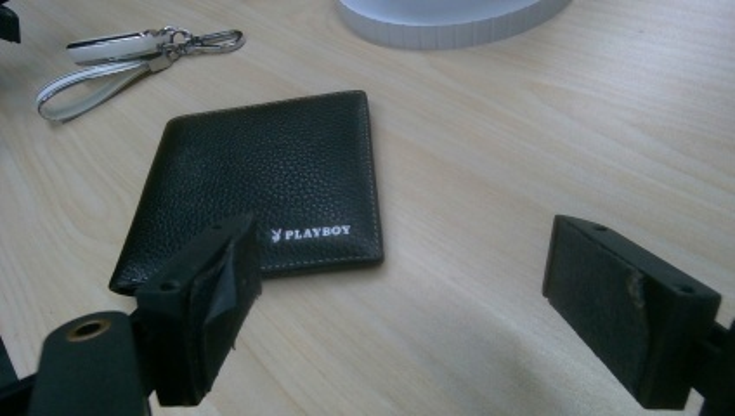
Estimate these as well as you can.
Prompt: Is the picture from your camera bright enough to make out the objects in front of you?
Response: Yes, the lighting is good enough to make out the objects clearly.

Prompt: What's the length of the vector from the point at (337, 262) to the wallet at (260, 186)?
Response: around 5.3 cm

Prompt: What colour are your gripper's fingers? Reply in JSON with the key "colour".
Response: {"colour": "black"}

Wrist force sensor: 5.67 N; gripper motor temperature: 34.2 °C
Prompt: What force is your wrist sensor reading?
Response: My wrist force sensor is reading 5.67 N.

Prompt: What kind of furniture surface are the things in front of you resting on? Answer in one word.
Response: Table

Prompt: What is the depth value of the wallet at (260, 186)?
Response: around 16.9 cm

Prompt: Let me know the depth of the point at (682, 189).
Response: around 14.9 cm

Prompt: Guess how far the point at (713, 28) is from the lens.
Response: around 19.4 cm

